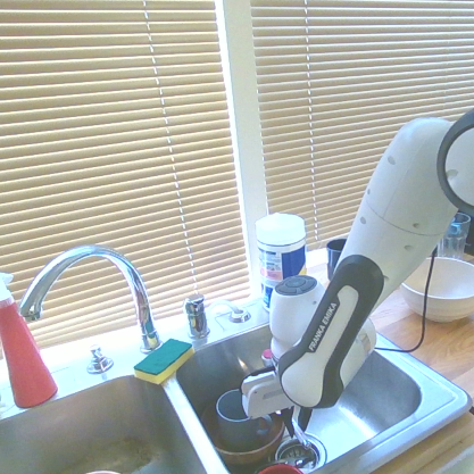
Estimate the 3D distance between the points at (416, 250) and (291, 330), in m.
0.262
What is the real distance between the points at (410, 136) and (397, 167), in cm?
3.5
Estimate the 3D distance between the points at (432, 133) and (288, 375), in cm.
36.6
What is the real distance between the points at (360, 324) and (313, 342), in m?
0.073
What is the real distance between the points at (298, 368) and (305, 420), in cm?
29.5
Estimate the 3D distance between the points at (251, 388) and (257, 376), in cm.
2.1
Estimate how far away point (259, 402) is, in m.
0.777
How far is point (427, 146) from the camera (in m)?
0.473
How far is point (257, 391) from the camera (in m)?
0.763
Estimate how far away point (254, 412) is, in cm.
78.1
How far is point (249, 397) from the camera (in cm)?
76.3
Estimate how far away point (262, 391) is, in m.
0.767
